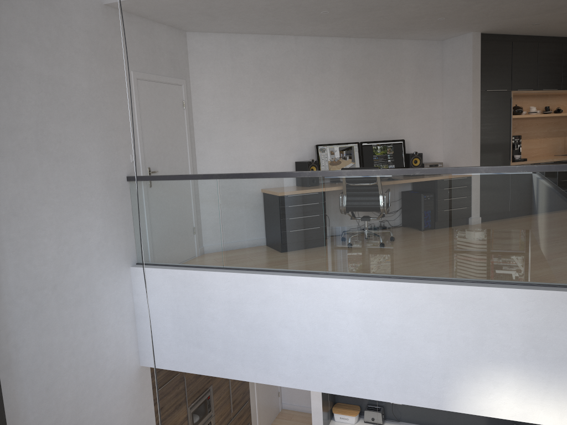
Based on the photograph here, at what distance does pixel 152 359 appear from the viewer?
499cm

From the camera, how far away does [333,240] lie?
419 cm

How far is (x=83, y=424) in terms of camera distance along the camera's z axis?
434 centimetres

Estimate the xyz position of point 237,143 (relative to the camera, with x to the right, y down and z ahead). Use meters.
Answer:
(-0.58, -0.88, 6.23)

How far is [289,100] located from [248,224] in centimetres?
256

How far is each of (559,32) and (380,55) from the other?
2715 millimetres

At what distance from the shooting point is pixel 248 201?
14.5 ft

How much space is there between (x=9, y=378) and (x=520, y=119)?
7.93m

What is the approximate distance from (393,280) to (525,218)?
109cm

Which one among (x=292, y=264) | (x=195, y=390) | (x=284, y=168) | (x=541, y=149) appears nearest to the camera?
(x=292, y=264)

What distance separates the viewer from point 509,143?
728 centimetres

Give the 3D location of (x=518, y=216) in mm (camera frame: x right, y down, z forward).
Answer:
(1736, 27, 3626)

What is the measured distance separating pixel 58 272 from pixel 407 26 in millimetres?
4923

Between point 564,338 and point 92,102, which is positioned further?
point 92,102

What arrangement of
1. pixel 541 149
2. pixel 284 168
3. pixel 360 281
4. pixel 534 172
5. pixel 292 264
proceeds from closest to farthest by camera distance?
pixel 534 172
pixel 360 281
pixel 292 264
pixel 284 168
pixel 541 149

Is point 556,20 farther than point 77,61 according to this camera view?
Yes

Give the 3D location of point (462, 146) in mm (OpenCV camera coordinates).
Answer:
(2608, -966, 7171)

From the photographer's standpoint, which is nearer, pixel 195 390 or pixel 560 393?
pixel 560 393

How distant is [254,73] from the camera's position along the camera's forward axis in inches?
245

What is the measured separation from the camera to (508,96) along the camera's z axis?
7.16 metres

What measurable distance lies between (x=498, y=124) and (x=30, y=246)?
6273 millimetres

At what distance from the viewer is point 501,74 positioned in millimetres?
7063

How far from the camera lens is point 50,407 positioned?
400 cm
